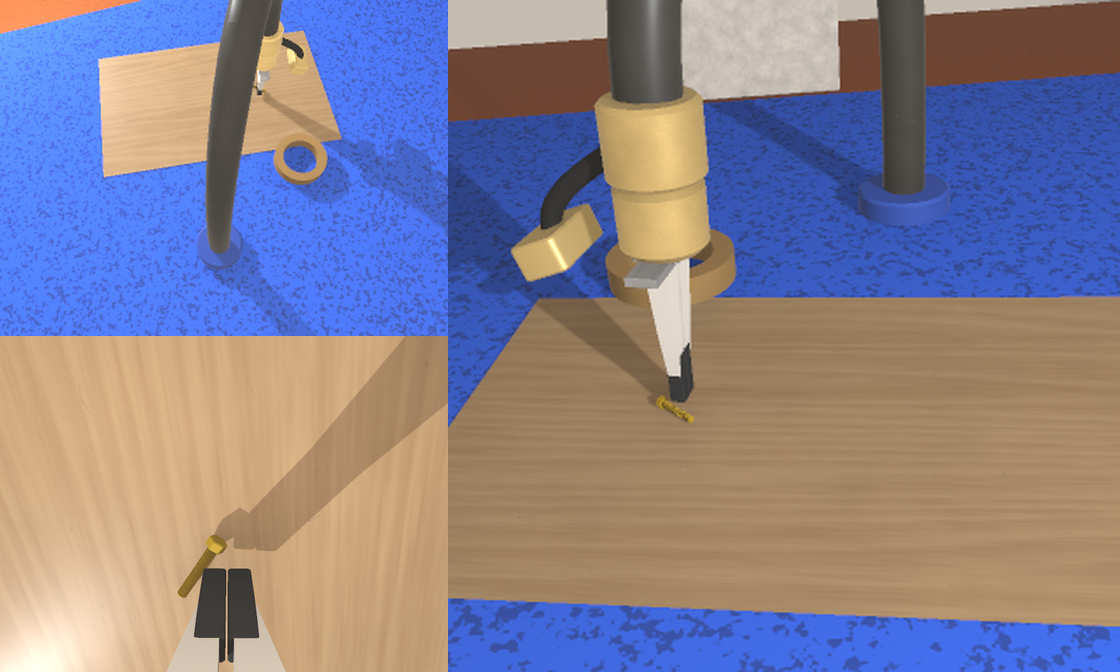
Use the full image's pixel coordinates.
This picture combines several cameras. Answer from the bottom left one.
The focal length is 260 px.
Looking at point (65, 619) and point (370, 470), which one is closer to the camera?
point (370, 470)

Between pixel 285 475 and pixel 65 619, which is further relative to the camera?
pixel 65 619

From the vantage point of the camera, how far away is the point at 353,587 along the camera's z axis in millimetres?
121

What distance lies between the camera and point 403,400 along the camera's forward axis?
95mm

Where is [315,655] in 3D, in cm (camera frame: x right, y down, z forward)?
(4.8, 8.0, 13.5)

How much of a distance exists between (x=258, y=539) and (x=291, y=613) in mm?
44

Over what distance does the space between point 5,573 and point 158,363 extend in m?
0.123

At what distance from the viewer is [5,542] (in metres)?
0.122

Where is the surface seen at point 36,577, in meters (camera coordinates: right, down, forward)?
(-0.091, 0.036, 0.127)

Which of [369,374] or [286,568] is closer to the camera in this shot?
[369,374]

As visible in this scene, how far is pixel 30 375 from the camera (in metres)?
0.099

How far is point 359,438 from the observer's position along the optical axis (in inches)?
3.95

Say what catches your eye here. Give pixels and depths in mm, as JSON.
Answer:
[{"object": "bolt", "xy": [206, 557], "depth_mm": 113}]

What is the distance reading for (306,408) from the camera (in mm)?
98

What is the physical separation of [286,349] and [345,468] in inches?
1.96

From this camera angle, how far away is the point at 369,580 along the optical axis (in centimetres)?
12.0

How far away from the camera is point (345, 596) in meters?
0.123

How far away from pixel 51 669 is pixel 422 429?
8.51 inches
